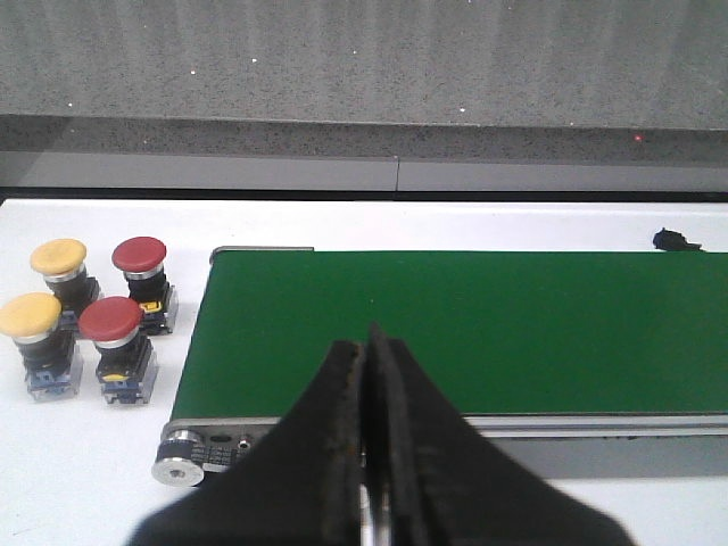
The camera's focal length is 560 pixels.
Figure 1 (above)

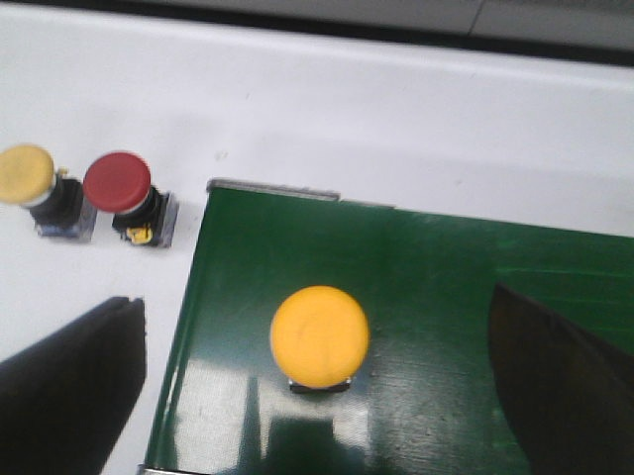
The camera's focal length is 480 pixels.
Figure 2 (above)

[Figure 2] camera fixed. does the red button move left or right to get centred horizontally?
Right.

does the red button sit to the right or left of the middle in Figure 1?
Left.

